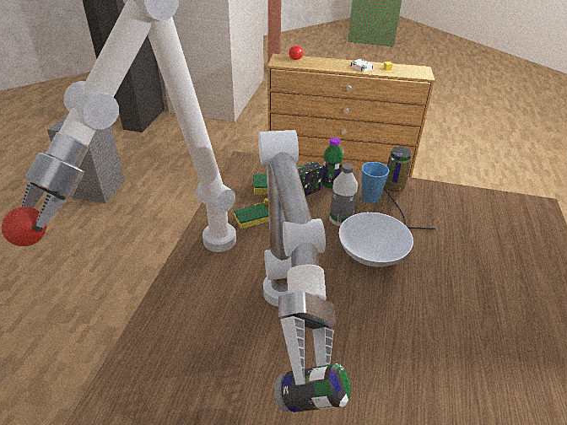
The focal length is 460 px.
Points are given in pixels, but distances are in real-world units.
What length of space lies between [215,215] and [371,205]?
1.624 ft

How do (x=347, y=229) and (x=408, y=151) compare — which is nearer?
(x=347, y=229)

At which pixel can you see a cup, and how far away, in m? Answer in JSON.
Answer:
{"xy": [373, 183], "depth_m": 1.329}

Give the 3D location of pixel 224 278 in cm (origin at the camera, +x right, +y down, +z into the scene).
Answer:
(-14.4, 16.4, 113.6)

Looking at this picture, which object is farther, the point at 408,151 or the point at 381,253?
the point at 408,151

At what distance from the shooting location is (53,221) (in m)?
2.225

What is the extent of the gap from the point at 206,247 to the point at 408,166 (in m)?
0.654

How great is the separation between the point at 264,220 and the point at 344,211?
8.98 inches

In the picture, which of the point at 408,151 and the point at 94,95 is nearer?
the point at 94,95

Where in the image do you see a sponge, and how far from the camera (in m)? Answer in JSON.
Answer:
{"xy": [251, 216], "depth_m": 1.284}

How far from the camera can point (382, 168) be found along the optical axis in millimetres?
1368

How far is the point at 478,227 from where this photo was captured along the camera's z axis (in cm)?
130.6

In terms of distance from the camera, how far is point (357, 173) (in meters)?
1.509

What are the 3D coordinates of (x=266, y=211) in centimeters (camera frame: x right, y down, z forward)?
(-4.8, -0.3, 130.3)

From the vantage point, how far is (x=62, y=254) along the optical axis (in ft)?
6.742

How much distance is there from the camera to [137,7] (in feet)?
2.520

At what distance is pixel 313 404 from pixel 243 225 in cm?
62.6

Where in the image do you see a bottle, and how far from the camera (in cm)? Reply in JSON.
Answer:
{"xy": [343, 196], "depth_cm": 122.9}

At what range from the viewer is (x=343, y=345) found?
0.990m

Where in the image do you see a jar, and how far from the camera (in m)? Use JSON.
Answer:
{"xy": [398, 169], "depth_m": 1.375}

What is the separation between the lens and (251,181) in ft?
4.787
